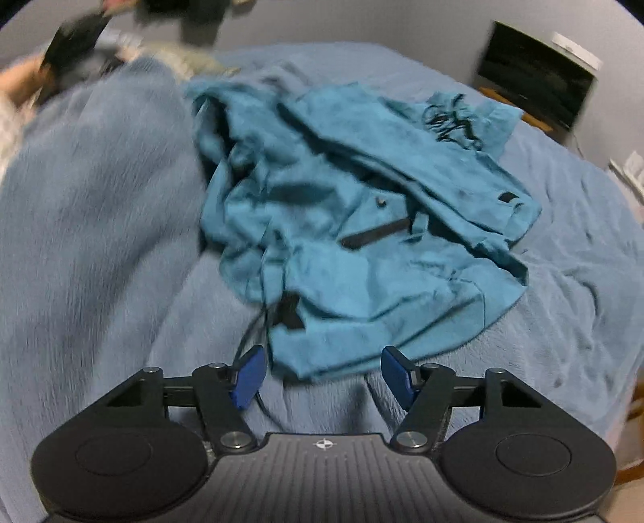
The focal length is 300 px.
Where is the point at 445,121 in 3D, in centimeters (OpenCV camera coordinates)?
(34.7, -44.6, 72.0)

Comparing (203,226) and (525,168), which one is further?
(525,168)

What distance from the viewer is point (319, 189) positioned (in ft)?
1.016

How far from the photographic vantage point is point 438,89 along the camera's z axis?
37.16 inches

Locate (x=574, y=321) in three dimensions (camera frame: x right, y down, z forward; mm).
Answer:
(393, 66, 347)

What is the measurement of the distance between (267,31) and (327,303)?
2382 millimetres

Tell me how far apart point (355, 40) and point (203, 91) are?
2.721 meters

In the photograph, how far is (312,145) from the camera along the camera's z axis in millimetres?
549

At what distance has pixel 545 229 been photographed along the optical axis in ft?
1.784

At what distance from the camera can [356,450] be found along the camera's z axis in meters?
0.055

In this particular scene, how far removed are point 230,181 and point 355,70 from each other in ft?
3.224

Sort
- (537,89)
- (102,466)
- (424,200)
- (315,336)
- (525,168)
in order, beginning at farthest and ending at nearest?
(537,89) → (525,168) → (424,200) → (315,336) → (102,466)

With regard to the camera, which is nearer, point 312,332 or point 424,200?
point 312,332

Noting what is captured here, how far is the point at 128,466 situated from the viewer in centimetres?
4.1

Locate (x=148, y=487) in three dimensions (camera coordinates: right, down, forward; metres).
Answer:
(-0.031, 0.037, 0.037)

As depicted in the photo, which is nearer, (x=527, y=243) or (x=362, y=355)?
(x=362, y=355)

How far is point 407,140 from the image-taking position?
2.057ft

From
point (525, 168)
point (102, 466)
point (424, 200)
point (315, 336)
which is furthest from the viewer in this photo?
point (525, 168)

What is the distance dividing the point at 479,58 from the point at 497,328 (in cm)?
247.0

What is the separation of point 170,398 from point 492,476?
0.288 ft

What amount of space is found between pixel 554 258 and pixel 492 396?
610 mm

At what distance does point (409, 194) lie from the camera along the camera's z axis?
0.500 meters

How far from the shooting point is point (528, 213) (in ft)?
1.778
